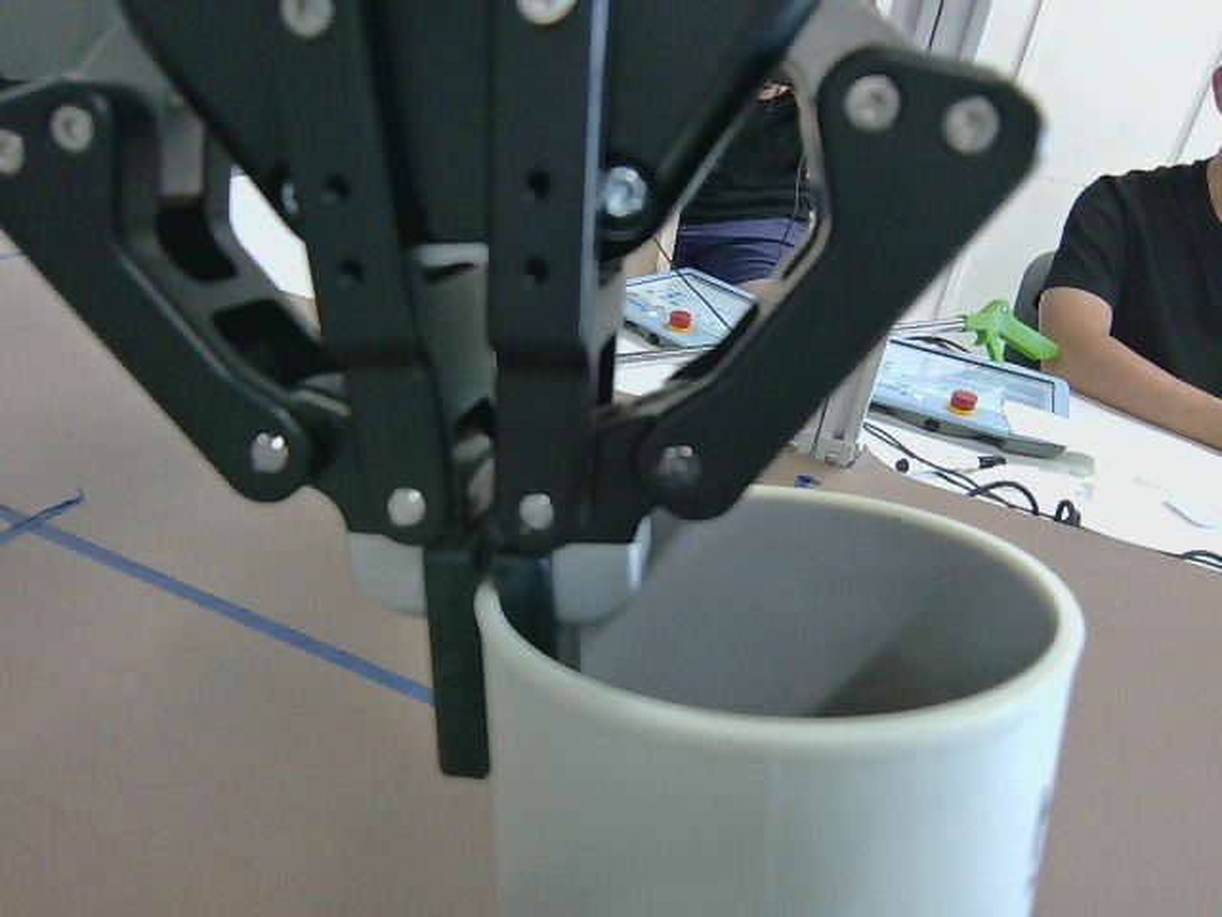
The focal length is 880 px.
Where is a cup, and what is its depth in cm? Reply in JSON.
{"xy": [764, 812], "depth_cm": 10.4}
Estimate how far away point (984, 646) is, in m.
0.154
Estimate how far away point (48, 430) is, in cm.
60.3
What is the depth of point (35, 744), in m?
0.383
